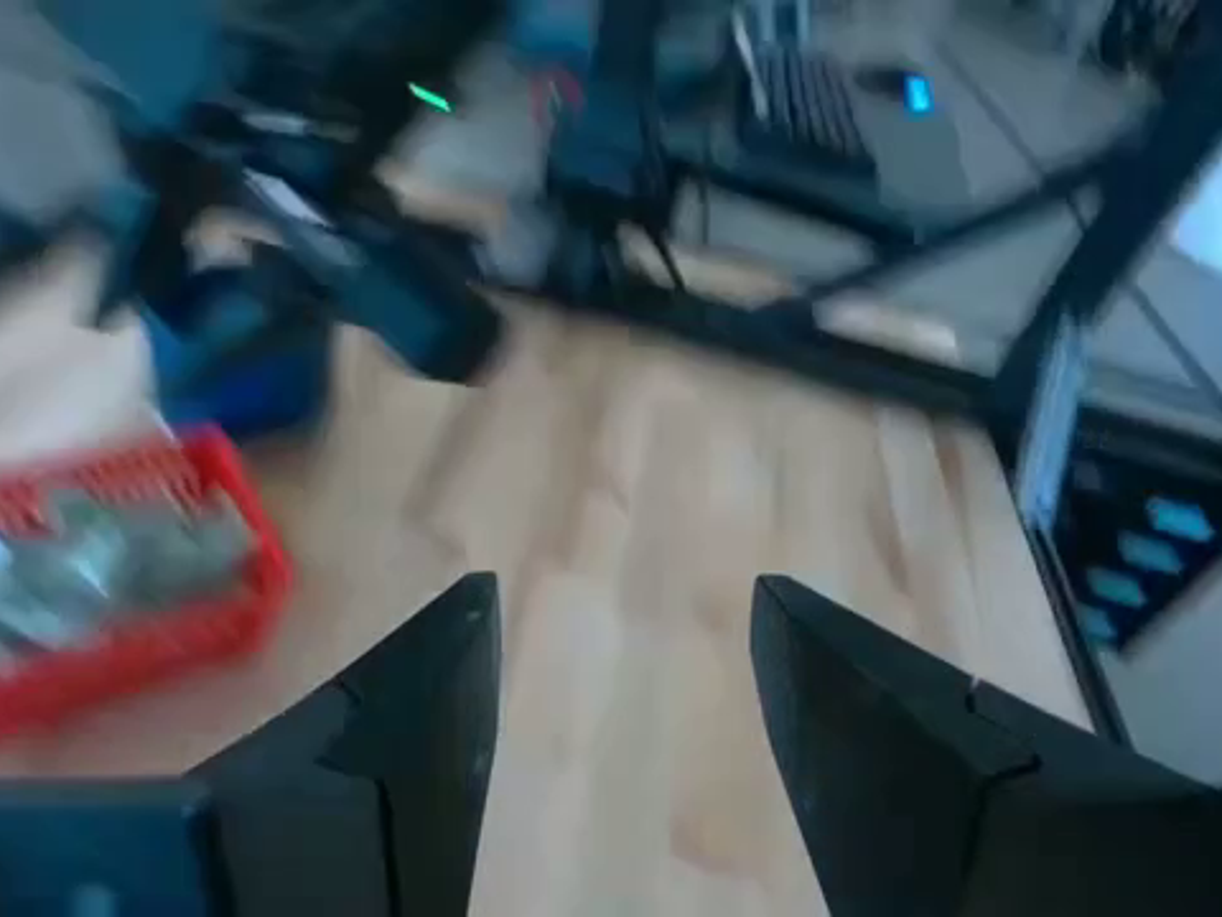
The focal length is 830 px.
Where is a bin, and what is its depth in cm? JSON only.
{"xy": [67, 599], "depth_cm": 32.9}
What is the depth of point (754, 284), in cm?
75.5
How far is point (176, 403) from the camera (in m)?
0.45
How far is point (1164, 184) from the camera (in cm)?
54.0
